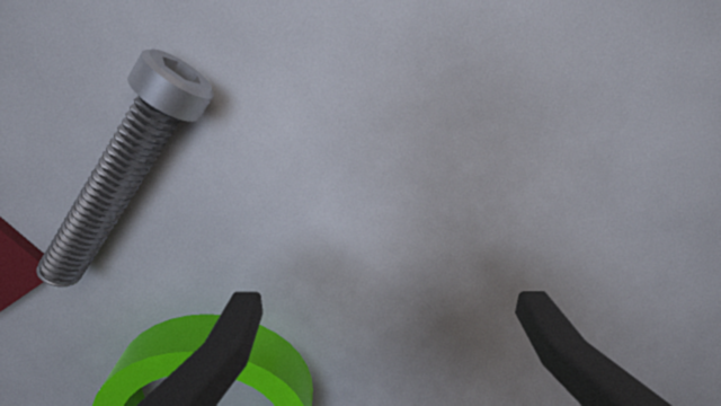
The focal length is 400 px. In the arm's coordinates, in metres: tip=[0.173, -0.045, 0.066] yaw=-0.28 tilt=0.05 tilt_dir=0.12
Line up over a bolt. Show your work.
Bolt: pixel (125, 161)
Where the gripper would land: (372, 214)
Error right in the image ≈ -0.088 m
Error up in the image ≈ 0.032 m
Image right, in the arm's axes = (cos(yaw), sin(yaw)) = (cos(-0.28), sin(-0.28)) = (0.961, -0.276)
Image up, in the arm's axes = (-sin(yaw), cos(yaw)) = (0.276, 0.961)
Move = error right × image right + error up × image up = -0.088 × (0.961, -0.276) + 0.032 × (0.276, 0.961) = (-0.076, 0.055) m
Goal = tip + move = (0.173, -0.045) + (-0.076, 0.055) = (0.097, 0.010) m
Distance to move = √((-0.076)² + 0.055²) = 0.094 m
Lined up before the move (within 0.02 m)? 0.094 ≥ 0.02, so no
